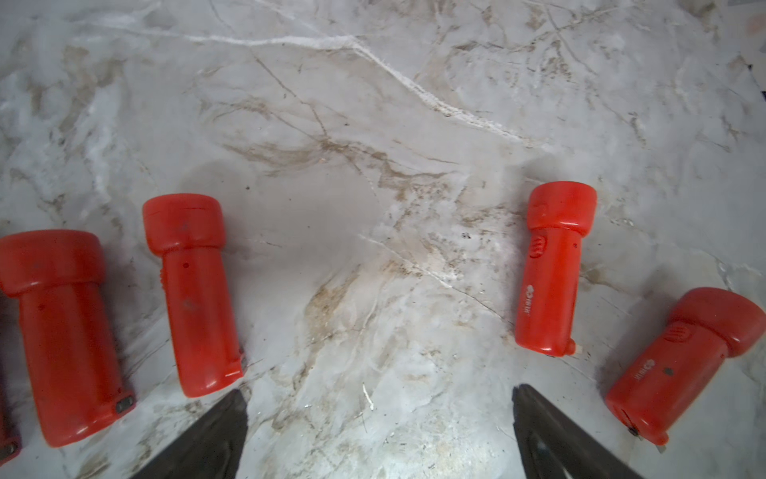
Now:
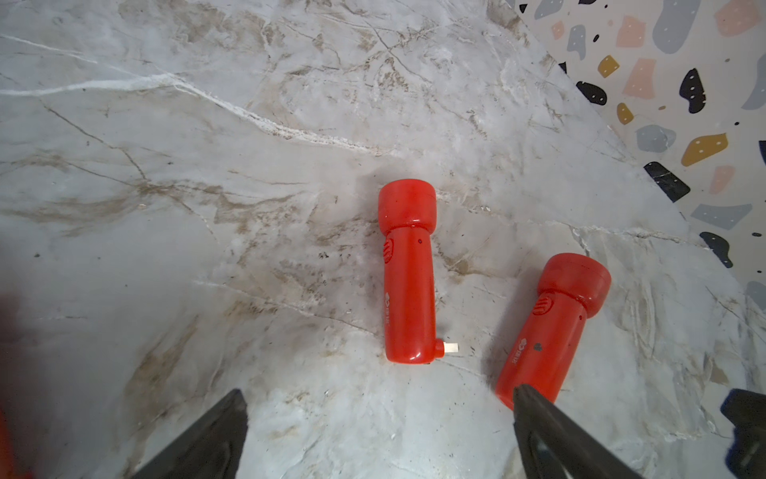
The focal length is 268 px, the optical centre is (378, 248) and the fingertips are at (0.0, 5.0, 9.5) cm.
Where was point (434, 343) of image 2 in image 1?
[568, 342]
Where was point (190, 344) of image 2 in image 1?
[352, 287]
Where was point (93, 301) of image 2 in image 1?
[285, 234]
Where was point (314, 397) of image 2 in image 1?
[444, 357]
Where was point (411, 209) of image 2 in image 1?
[570, 212]
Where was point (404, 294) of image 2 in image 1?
[547, 290]
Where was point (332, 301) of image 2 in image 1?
[468, 279]
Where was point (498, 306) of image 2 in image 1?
[622, 321]
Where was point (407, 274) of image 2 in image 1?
[553, 272]
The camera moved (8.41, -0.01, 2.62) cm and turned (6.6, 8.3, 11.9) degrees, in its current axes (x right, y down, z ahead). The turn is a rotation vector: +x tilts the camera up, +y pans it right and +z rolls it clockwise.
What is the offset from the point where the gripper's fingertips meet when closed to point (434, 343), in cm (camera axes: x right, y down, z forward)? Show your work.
In image 1: (568, 342)
Lens distortion: small
Without the rotation = (568, 342) rotated by (-6.6, -8.3, -11.9) degrees = (538, 332)
Shift in x = 538 - 434 = 104 px
Pixels from centre = 538 - 378 = 160 px
Depth = (focal length · move right - pixels from centre · move ahead) / shift = (268 · 8.41 - 160 · 2.62) / 104 = (2253.88 - 419.2) / 104 = 1834.68 / 104 = 17.6 cm
Right of the camera ≈ 3.7 cm
Down from the camera ≈ 5.8 cm
From the fingertips = (right, down, depth) - fingertips = (3.7, 5.8, 17.6) - (0.0, 5.0, 9.5) = (3.7, 0.8, 8.1) cm
Between the fingers? no
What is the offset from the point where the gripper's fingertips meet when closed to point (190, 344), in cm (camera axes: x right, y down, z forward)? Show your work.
In image 1: (352, 287)
Lens distortion: small
Without the rotation = (352, 287) rotated by (-6.6, -8.3, -11.9) degrees = (323, 329)
Shift in x = 323 - 190 = 133 px
Pixels from centre = 323 - 378 = -55 px
Depth = (focal length · move right - pixels from centre · move ahead) / shift = (268 · 8.41 - (-55) · 2.62) / 133 = (2253.88 - (-144.1)) / 133 = 2397.98 / 133 = 18.0 cm
Right of the camera ≈ -12.7 cm
Down from the camera ≈ 6.0 cm
From the fingertips = (right, down, depth) - fingertips = (-12.7, 6.0, 18.0) - (0.0, 5.0, 9.5) = (-12.7, 1.0, 8.5) cm
Between the fingers? no
